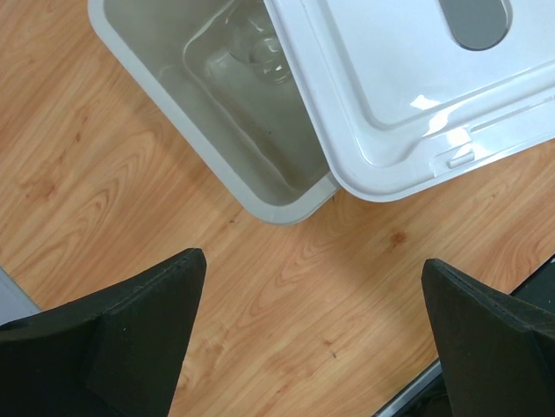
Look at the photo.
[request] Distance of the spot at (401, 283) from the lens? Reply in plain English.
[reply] The range from the camera to the spot at (401, 283) is 37.2 cm.
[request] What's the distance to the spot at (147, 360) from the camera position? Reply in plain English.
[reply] The scene depth at the spot at (147, 360) is 10.4 cm.
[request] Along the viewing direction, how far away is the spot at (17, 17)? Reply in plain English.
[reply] The camera's distance to the spot at (17, 17) comes out to 44.5 cm.
